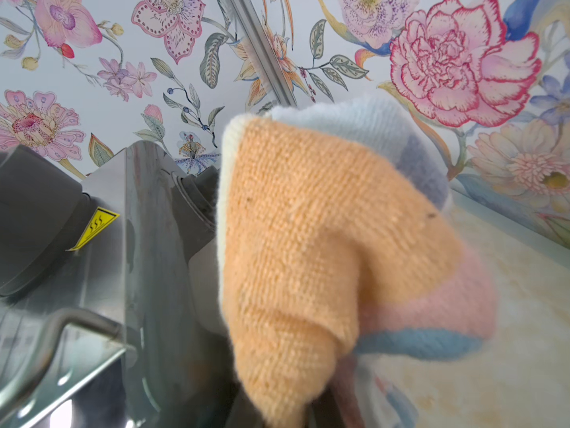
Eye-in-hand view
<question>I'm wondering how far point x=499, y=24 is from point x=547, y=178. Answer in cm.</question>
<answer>14.3 centimeters</answer>
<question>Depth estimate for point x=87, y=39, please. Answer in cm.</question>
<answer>46.3 centimeters</answer>
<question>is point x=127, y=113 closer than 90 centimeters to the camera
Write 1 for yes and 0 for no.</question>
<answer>1</answer>
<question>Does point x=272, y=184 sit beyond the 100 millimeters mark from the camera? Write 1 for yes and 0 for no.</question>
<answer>0</answer>
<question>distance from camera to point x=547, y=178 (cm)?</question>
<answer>25.9 centimeters</answer>
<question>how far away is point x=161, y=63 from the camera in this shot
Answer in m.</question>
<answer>0.532 meters</answer>
